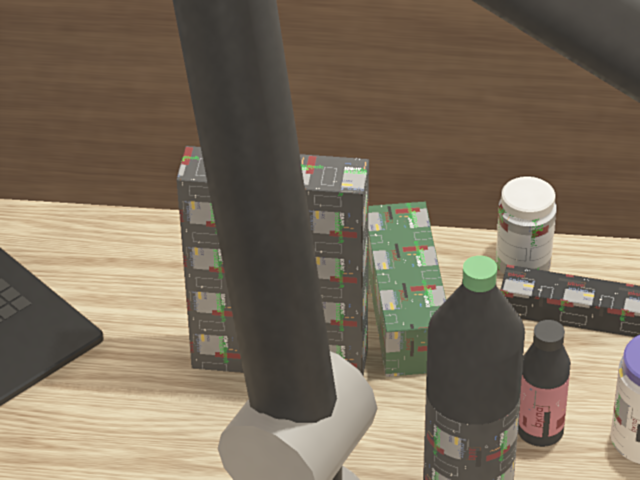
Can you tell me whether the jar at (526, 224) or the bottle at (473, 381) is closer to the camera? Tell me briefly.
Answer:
The bottle, by the look of it.
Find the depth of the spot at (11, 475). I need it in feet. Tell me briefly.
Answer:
It's about 6.7 ft away.
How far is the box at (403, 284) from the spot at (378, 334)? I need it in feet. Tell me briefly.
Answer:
~0.2 ft
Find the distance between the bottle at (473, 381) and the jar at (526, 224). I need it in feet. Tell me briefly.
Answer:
It comes to 1.2 ft.
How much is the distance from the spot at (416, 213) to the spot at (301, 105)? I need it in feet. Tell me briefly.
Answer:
They're about 1.4 ft apart.
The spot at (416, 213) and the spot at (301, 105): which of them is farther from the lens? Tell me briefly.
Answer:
The spot at (301, 105) is further away.
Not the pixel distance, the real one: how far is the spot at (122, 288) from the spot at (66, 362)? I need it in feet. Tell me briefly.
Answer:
It's about 0.4 ft.
